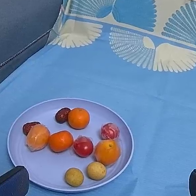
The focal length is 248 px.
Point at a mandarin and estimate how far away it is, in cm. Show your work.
Pixel: (61, 141)
Endpoints: (48, 146), (72, 137)
Size in pixels = √((72 − 48)² + (146 − 137)²) = 26 px
True size ≈ 4.1 cm
Depth = focal length × true size ÷ size in pixels = 248 × 4.1 ÷ 26 = 39.1 cm
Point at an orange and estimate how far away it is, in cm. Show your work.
Pixel: (107, 152)
Endpoints: (94, 152), (120, 152)
Size in pixels = 120 − 94 = 26 px
True size ≈ 3.9 cm
Depth = focal length × true size ÷ size in pixels = 248 × 3.9 ÷ 26 = 37.2 cm
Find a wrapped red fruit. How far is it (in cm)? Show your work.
Pixel: (83, 147)
Endpoints: (81, 157), (85, 136)
Size in pixels = √((85 − 81)² + (157 − 136)²) = 21 px
True size ≈ 3.2 cm
Depth = focal length × true size ÷ size in pixels = 248 × 3.2 ÷ 21 = 37.8 cm
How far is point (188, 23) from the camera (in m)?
0.669
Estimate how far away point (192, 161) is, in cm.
39.6
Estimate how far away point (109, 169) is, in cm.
35.9
